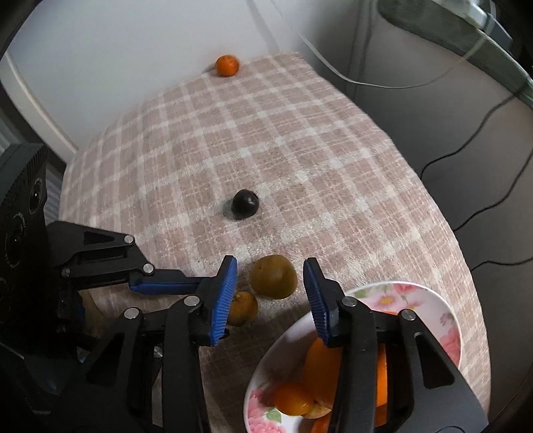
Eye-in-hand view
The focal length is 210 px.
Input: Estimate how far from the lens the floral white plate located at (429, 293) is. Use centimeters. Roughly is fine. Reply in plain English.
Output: Measured from the camera, the floral white plate located at (429, 293) is 11cm away.
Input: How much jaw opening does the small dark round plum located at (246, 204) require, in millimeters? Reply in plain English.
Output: To grasp the small dark round plum located at (246, 204), the gripper must open about 25mm.
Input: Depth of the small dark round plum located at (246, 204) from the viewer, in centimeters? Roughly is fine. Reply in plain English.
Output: The distance from the camera to the small dark round plum located at (246, 204) is 16cm.
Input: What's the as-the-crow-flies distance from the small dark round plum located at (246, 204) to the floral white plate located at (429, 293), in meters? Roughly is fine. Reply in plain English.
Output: The distance from the small dark round plum located at (246, 204) to the floral white plate located at (429, 293) is 0.16m.
